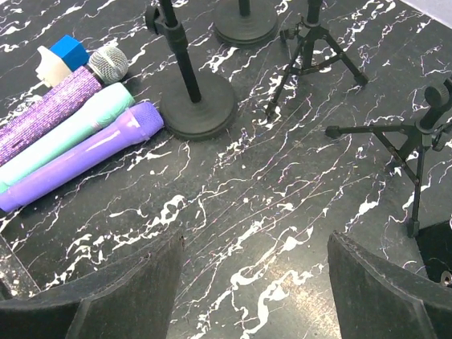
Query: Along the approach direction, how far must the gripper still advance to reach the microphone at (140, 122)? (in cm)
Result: 26.4
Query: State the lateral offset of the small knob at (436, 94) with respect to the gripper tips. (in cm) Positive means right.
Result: +16.1
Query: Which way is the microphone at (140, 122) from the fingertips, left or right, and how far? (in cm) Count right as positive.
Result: -15.5
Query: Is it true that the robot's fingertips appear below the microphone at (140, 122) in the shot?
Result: yes
